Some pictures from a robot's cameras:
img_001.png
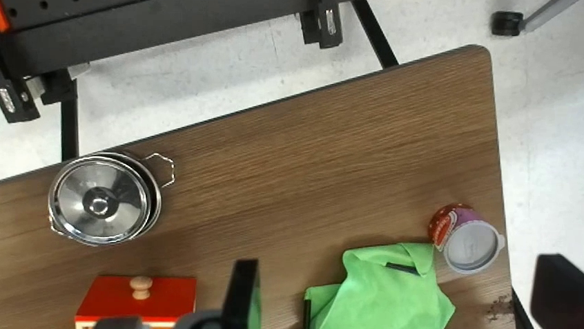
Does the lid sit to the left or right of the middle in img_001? left
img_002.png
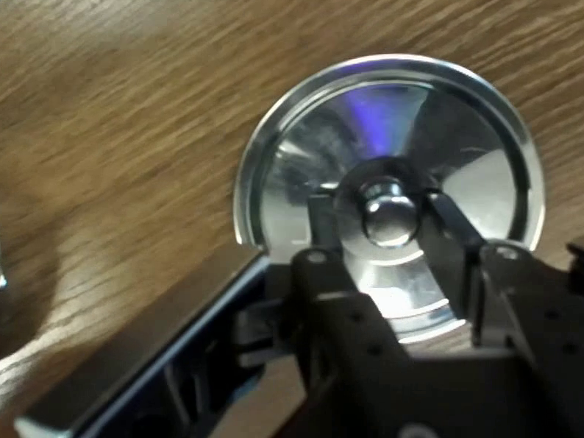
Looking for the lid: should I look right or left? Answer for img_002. right
